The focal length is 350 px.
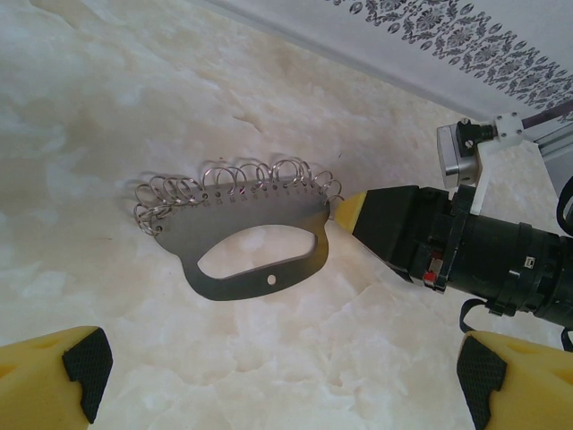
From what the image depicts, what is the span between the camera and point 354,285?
0.302 meters

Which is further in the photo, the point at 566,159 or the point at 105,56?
the point at 566,159

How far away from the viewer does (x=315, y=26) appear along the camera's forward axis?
15.66 inches

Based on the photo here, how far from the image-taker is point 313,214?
305 mm

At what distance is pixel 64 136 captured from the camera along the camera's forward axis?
0.222m

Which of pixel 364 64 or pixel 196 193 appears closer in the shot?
pixel 196 193

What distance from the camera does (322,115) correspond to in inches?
14.09

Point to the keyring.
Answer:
(255,215)

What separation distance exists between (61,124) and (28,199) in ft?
0.178

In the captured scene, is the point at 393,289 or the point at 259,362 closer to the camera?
the point at 259,362

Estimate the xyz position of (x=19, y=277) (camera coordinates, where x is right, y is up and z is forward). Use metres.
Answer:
(-0.139, -0.032, 0.186)

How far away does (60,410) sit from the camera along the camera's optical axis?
0.075m

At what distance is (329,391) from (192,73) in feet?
0.892

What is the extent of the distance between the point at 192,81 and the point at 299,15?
0.561 feet

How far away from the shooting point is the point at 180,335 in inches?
8.54

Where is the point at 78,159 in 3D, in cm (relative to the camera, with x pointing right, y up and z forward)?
(-12.8, 3.7, 22.1)

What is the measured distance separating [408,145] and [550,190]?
36.2cm

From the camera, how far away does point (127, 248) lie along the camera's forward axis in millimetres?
218
